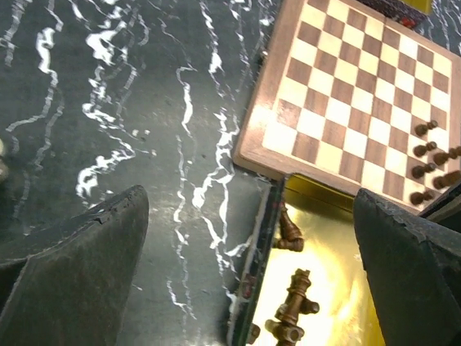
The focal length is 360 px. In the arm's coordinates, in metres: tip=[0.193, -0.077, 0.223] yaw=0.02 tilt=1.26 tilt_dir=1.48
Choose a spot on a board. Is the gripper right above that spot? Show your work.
Board: pixel (359, 80)
Spot straight below the gripper: (179, 246)
Error right in the picture ≈ 0.205 m
Error up in the picture ≈ 0.208 m
Picture right, in the arm's axes = (cos(yaw), sin(yaw)) = (cos(0.02), sin(0.02)) = (1.000, 0.020)
Picture up, in the arm's axes = (-sin(yaw), cos(yaw)) = (-0.020, 1.000)
Move = error right · picture right + error up · picture up = 0.205 · (1.000, 0.020) + 0.208 · (-0.020, 1.000) = (0.201, 0.212) m
Target = tip + move = (0.193, -0.077) + (0.201, 0.212) = (0.394, 0.135) m
Distance to move = √(0.201² + 0.212²) = 0.292 m
Lined up (within 0.02 m)? 0.292 ≥ 0.02, so no
